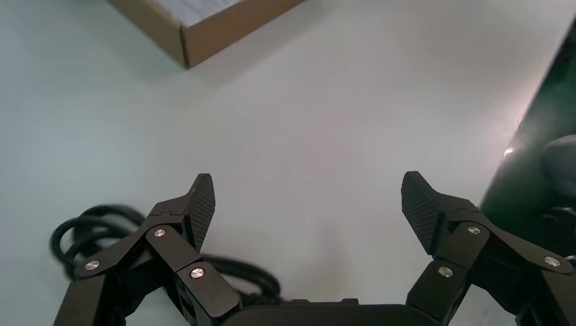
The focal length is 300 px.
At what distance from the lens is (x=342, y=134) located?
1.038 feet

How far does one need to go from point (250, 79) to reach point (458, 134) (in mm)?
245

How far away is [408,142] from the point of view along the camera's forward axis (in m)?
0.32

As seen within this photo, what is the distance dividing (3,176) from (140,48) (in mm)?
176

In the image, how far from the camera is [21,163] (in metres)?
0.25

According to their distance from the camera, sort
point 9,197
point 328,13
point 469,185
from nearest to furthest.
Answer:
point 9,197
point 469,185
point 328,13

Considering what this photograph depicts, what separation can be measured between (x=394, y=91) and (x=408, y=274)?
0.697ft

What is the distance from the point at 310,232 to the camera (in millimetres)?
260

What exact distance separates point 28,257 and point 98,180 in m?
0.07

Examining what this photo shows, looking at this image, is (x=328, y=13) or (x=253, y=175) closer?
(x=253, y=175)

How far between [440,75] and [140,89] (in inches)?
14.09

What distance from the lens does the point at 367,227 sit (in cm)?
26.8

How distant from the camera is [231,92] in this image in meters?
0.32

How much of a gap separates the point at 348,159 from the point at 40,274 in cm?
27.0

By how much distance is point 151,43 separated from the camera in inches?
12.98

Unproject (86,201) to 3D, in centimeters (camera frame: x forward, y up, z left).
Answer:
(24.0, -2.9, 16.6)

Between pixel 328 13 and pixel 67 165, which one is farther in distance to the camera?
pixel 328 13

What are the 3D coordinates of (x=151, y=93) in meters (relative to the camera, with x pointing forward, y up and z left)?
(0.300, 0.075, 0.140)

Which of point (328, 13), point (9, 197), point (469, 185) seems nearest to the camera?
point (9, 197)

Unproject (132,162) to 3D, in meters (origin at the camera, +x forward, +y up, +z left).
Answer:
(0.261, 0.003, 0.139)

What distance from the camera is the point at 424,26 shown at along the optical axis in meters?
0.42

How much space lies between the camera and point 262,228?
0.26m
